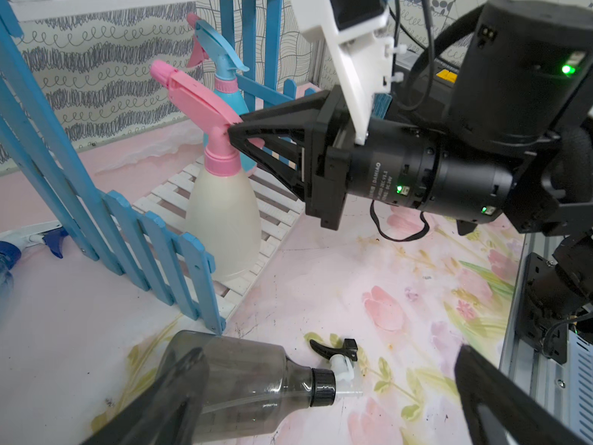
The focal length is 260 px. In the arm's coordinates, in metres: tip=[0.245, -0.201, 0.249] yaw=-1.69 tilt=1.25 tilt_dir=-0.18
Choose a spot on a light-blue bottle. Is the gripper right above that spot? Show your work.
Light-blue bottle: pixel (213, 48)
Spot straight below the gripper: (293, 439)
Gap right in the image ≈ -0.151 m
Gap up in the image ≈ 0.347 m
Image right, in the arm's axes = (cos(yaw), sin(yaw)) = (cos(-1.69), sin(-1.69)) = (-0.119, -0.993)
Image up, in the arm's axes = (-sin(yaw), cos(yaw)) = (0.993, -0.119)
Move = gap right × image right + gap up × image up = -0.151 × (-0.119, -0.993) + 0.347 × (0.993, -0.119) = (0.363, 0.109) m
New position = tip + move = (0.245, -0.201) + (0.363, 0.109) = (0.608, -0.092) m
Length of the move = √(0.363² + 0.109²) = 0.379 m
Lined up (within 0.02 m)? 0.379 ≥ 0.02, so no
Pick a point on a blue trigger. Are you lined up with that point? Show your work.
Blue trigger: pixel (54, 236)
Spot straight below the gripper: (293, 439)
Gap right in the image ≈ -0.314 m
Gap up in the image ≈ 0.174 m
Image right, in the arm's axes = (cos(yaw), sin(yaw)) = (cos(-1.69), sin(-1.69)) = (-0.119, -0.993)
Image up, in the arm's axes = (-sin(yaw), cos(yaw)) = (0.993, -0.119)
Move = gap right × image right + gap up × image up = -0.314 × (-0.119, -0.993) + 0.174 × (0.993, -0.119) = (0.210, 0.291) m
New position = tip + move = (0.245, -0.201) + (0.210, 0.291) = (0.455, 0.090) m
Length of the move = √(0.210² + 0.291²) = 0.359 m
Lined up (within 0.02 m)? 0.359 ≥ 0.02, so no
